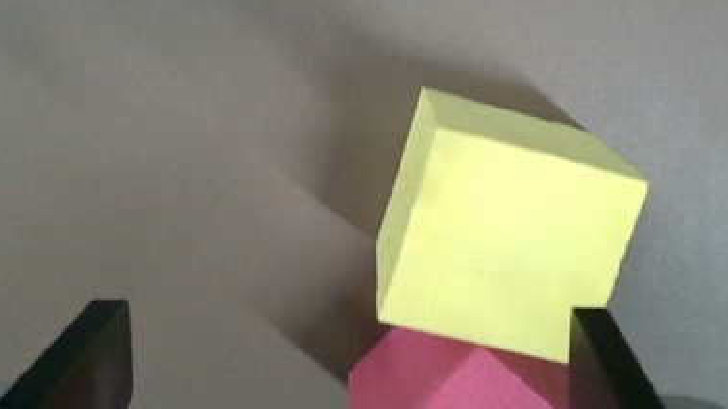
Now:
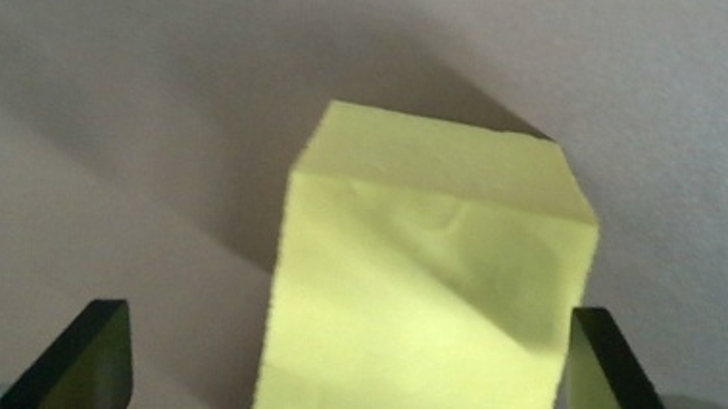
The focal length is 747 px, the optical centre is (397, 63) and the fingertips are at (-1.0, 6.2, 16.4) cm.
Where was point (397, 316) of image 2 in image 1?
[494, 242]
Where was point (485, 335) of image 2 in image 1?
[558, 260]
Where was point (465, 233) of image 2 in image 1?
[553, 182]
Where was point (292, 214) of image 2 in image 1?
[431, 155]
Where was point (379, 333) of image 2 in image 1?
[480, 254]
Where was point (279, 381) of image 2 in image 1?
[402, 288]
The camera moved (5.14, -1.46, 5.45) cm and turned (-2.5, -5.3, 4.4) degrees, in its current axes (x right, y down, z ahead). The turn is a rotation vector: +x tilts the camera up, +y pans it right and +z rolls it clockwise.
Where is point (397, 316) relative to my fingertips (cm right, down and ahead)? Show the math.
In image 1: (494, 242)
Lens distortion: small
Without the rotation = (494, 242) rotated by (2.5, 5.3, -4.4) degrees = (576, 200)
Shift in x = 576 − 397 = 179 px
Pixels from centre = 576 − 397 = 179 px
Depth = (focal length × move right − pixels from centre × move ahead) / shift = (747 × 5.14 − 179 × 5.45) / 179 = (3839.58 − 975.55) / 179 = 2864.03 / 179 = 16.0 cm
Right of the camera = (x − centre x) × depth / focal length = (397 − 397) × 16.0 / 747 = 0.0 cm
Down from the camera = (y − centre y) × depth / focal length = (316 − 63) × 16.0 / 747 = 5.4 cm
From the fingertips = (right, down, depth) − fingertips = (0.0, 5.4, 16.0) − (-1.0, 6.2, 16.4) = (1.0, -0.8, -0.4) cm
Between the fingers? yes
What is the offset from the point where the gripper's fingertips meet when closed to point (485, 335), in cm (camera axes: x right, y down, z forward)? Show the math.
In image 1: (558, 260)
Lens distortion: small
Without the rotation = (558, 260) rotated by (2.5, 5.3, -4.4) degrees = (644, 214)
Shift in x = 644 − 485 = 159 px
Pixels from centre = 644 − 397 = 247 px
Depth = (focal length × move right − pixels from centre × move ahead) / shift = (747 × 5.14 − 247 × 5.45) / 159 = (3839.58 − 1346.15) / 159 = 2493.43 / 159 = 15.7 cm
Right of the camera = (x − centre x) × depth / focal length = (485 − 397) × 15.7 / 747 = 1.8 cm
Down from the camera = (y − centre y) × depth / focal length = (335 − 63) × 15.7 / 747 = 5.7 cm
From the fingertips = (right, down, depth) − fingertips = (1.8, 5.7, 15.7) − (-1.0, 6.2, 16.4) = (2.8, -0.5, -0.7) cm
Between the fingers? maybe
